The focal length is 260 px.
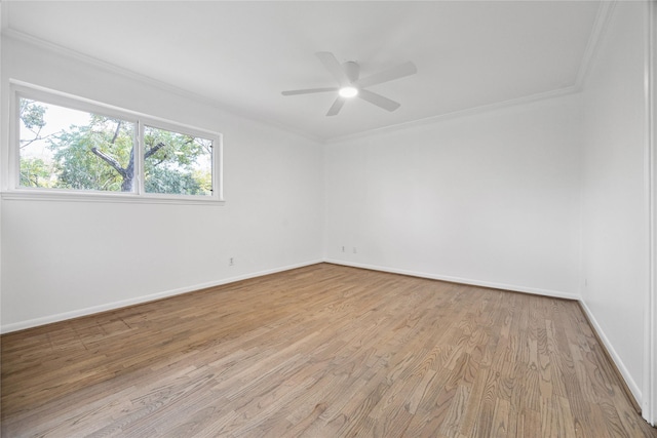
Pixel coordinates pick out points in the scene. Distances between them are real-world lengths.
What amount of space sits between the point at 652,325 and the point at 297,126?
450cm

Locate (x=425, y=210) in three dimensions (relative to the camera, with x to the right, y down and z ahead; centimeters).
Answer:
(158, -13, 420)

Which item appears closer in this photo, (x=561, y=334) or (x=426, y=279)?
(x=561, y=334)

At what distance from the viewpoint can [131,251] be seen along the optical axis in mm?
2871

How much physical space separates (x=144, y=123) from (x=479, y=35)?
11.8 ft

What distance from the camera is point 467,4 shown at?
6.07 ft

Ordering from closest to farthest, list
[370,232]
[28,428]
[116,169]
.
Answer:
[28,428]
[116,169]
[370,232]

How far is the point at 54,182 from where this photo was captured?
2.50m

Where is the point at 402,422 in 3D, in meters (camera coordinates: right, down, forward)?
(0.37, 1.01, 1.28)

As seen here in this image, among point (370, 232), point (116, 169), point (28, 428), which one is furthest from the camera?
point (370, 232)

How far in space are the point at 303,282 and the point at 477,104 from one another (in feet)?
11.6

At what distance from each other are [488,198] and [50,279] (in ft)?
16.7

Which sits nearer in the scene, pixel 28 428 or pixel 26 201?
pixel 28 428

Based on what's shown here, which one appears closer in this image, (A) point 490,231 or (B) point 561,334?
(B) point 561,334

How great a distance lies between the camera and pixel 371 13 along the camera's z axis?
194 centimetres

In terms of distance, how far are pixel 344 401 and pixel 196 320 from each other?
5.72ft

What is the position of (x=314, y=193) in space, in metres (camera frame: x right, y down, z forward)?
(-0.29, -0.53, 5.34)

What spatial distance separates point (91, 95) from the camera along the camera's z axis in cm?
261

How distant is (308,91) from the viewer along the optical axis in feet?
8.44

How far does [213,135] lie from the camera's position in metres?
3.71

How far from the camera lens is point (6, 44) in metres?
2.17

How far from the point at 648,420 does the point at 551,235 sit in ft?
8.01

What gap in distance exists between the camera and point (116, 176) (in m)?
2.86
